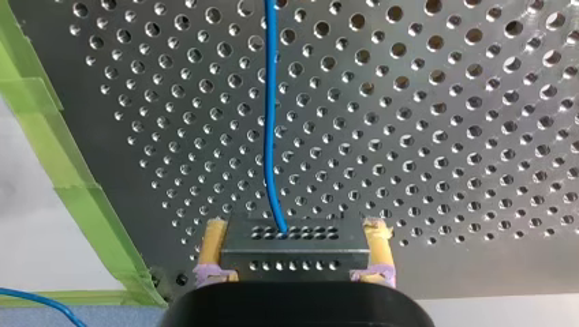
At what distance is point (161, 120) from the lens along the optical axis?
288 millimetres

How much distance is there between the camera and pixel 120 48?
10.18 inches

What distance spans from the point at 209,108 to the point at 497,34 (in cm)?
17.7

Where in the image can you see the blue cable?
(269, 123)

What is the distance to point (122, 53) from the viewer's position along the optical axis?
26.1 cm

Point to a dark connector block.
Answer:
(291, 251)

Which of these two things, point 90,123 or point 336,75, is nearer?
point 336,75

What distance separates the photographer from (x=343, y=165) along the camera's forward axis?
11.24 inches

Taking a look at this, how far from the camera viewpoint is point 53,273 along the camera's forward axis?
0.402 m

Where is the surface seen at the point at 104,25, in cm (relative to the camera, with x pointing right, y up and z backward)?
(-11.4, 9.2, -25.2)

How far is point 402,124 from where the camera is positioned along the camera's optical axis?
0.262m

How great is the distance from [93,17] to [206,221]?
16.6 centimetres

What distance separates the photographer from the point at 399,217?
0.997 ft

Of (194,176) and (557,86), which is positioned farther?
(194,176)

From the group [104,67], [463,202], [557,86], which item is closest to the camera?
[557,86]

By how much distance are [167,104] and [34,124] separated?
0.350 ft

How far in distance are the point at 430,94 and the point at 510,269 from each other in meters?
0.162

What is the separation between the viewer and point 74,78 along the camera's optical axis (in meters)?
0.276

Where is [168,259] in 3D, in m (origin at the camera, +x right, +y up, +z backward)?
(-0.110, -0.076, -0.368)
